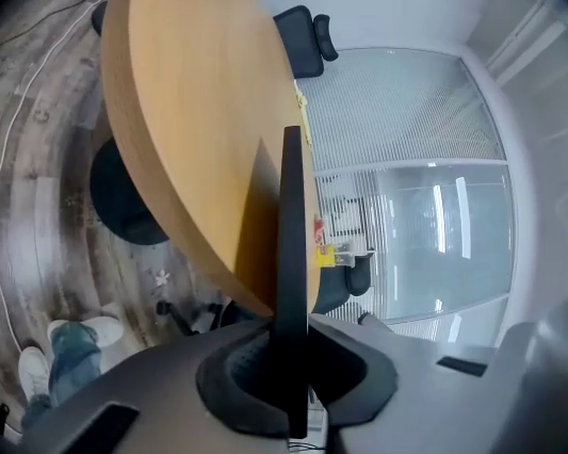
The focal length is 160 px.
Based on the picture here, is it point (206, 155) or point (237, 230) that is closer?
point (206, 155)

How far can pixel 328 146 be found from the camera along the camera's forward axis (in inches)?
38.29

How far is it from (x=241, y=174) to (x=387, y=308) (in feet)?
4.140

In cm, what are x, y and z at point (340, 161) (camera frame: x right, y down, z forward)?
(35.6, -42.2, 95.7)

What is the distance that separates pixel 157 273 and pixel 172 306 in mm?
173

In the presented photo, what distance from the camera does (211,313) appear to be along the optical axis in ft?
3.101

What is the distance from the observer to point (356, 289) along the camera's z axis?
0.853 metres

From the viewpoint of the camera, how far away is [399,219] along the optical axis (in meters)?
0.898

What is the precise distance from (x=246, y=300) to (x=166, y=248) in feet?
2.769

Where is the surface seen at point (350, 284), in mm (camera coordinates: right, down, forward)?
(380, 327, 848)

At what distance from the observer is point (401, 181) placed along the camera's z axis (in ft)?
2.894

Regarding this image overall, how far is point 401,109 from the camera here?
0.823 meters

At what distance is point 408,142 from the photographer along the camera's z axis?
0.829 metres

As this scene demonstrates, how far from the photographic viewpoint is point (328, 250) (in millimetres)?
518

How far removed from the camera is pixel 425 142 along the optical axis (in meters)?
0.793

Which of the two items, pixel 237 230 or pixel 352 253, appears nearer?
pixel 237 230

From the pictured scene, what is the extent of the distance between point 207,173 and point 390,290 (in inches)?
48.19

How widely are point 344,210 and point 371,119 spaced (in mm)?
653

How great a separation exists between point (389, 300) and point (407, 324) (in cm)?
25.5

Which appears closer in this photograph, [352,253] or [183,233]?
[183,233]

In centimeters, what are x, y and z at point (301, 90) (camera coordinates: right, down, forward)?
(11.6, -102.2, 99.7)

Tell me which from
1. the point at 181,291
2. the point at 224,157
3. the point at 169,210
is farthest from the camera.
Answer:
the point at 181,291

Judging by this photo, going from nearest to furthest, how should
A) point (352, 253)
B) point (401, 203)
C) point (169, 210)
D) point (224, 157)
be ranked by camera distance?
point (169, 210)
point (224, 157)
point (352, 253)
point (401, 203)
